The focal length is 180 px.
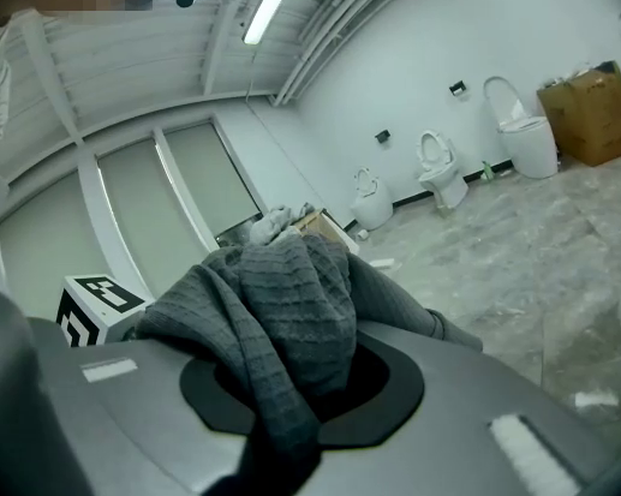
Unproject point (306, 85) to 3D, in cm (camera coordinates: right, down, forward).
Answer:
(-5.8, -249.0, 215.0)

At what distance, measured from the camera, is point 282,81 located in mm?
2158

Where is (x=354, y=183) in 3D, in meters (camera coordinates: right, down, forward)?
(0.646, -0.926, 2.461)

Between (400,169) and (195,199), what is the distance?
2.62 metres

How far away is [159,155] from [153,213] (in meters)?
0.72

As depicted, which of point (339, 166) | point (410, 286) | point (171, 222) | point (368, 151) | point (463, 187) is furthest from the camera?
point (339, 166)

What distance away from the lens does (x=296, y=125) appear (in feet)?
8.19

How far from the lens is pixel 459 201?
1405mm

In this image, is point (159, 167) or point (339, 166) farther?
point (339, 166)

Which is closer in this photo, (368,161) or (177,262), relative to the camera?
(177,262)

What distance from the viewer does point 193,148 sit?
6.074ft

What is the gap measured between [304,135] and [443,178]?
7.091 ft

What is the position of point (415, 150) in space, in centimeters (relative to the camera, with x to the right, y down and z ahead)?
(130.2, -116.4, 185.1)

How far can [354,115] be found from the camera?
2.06 meters

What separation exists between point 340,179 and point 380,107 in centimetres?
125.4

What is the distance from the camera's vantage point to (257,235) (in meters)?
0.95

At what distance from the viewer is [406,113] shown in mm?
1645

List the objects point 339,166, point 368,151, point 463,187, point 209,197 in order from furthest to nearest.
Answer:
point 339,166
point 368,151
point 209,197
point 463,187

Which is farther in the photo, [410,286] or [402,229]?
[402,229]

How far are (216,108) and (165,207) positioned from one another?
1.49m

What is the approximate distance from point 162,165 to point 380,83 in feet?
9.27

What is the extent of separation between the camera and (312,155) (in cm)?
259.3

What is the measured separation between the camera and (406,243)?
143.9cm
